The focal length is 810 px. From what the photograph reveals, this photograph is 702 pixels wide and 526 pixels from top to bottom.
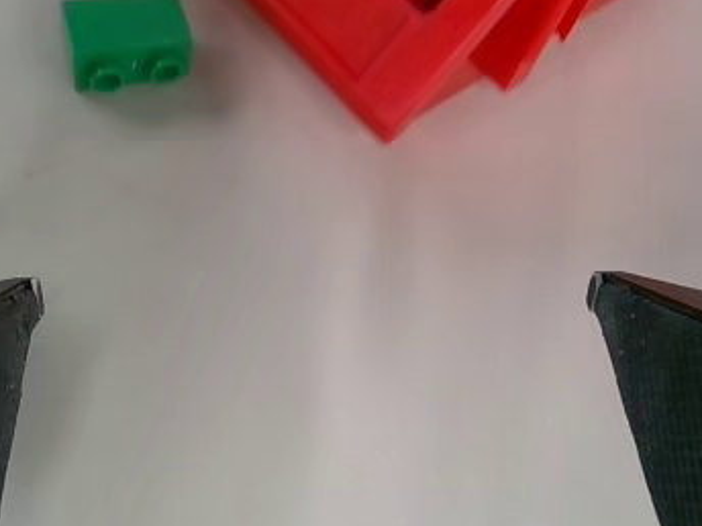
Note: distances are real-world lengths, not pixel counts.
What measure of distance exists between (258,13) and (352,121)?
0.04 m

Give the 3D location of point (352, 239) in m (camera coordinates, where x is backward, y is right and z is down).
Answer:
(-0.204, 0.000, -0.006)

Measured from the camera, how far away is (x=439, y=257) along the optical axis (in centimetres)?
20.8

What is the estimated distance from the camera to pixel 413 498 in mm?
177

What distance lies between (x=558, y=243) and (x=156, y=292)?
10.7 cm

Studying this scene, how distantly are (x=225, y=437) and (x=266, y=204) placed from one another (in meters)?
0.06

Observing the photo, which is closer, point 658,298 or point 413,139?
point 658,298

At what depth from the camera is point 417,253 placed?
0.678 ft

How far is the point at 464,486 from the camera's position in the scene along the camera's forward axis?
0.18 metres

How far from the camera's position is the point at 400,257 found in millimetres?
205

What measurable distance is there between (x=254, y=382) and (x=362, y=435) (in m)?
0.03

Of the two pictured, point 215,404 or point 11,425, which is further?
point 215,404

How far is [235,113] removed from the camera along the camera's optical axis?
21.1cm

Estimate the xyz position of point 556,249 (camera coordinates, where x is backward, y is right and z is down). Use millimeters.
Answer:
(-219, 54, -4)

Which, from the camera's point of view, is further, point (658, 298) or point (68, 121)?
point (68, 121)

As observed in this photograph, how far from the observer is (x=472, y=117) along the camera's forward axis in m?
0.23

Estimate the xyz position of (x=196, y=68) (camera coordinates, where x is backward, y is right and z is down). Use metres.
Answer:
(-0.213, -0.042, -0.053)

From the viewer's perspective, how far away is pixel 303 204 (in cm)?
20.4

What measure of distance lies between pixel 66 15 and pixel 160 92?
30mm

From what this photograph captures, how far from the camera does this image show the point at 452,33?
0.587ft

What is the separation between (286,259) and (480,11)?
7.2cm
